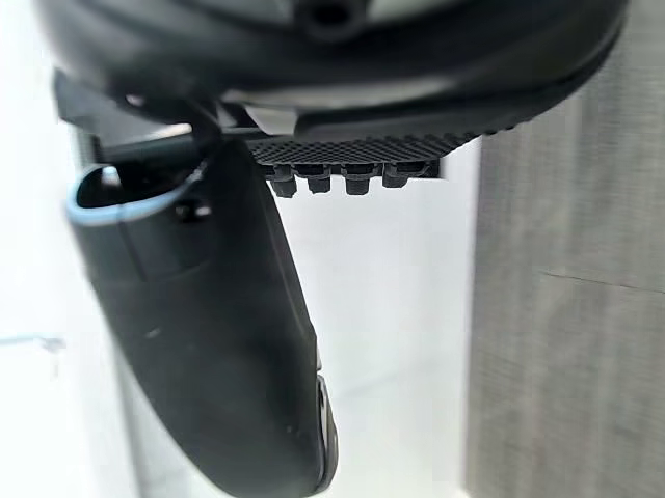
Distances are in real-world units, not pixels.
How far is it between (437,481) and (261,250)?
92.9cm

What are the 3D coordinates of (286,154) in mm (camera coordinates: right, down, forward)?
(-14, -27, 86)

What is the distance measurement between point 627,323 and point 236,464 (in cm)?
69.5

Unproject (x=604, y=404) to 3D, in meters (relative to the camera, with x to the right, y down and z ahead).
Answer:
(0.488, 0.274, 0.563)

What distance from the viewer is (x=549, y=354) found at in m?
0.633

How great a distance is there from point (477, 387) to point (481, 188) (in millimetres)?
490

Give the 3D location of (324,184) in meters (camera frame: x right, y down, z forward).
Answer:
(-0.005, -0.030, 0.134)

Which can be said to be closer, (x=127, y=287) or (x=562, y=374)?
(x=127, y=287)

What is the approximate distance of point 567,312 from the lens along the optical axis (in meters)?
0.598

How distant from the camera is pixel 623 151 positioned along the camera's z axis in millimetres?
505

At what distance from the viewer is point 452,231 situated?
0.680 meters

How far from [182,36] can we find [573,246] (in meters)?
0.709

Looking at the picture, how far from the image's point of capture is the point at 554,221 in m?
0.602

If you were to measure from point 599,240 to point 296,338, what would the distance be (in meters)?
0.675

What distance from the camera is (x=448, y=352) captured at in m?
0.720

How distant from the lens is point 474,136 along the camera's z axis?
0.074 meters

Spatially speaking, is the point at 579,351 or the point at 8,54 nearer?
the point at 8,54

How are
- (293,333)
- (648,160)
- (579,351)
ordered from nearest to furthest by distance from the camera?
(293,333) < (648,160) < (579,351)

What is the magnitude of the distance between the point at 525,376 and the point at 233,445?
2.581 feet

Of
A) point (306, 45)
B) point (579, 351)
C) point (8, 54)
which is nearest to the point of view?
point (306, 45)

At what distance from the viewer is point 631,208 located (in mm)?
506

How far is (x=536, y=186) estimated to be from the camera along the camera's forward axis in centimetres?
62.1

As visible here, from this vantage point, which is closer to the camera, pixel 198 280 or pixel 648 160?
pixel 198 280
